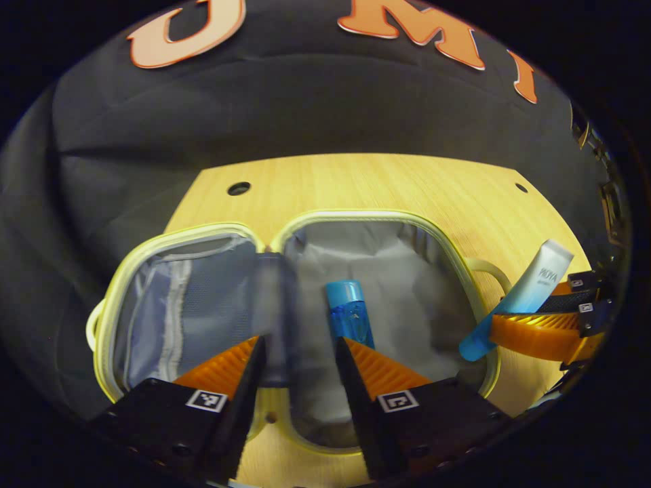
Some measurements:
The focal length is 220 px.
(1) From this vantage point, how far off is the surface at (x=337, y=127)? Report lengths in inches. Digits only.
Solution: 18.5
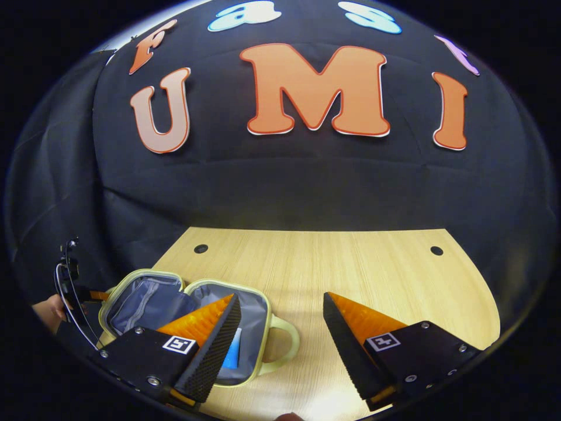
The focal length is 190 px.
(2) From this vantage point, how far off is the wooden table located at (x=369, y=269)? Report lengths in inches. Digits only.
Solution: 18.5
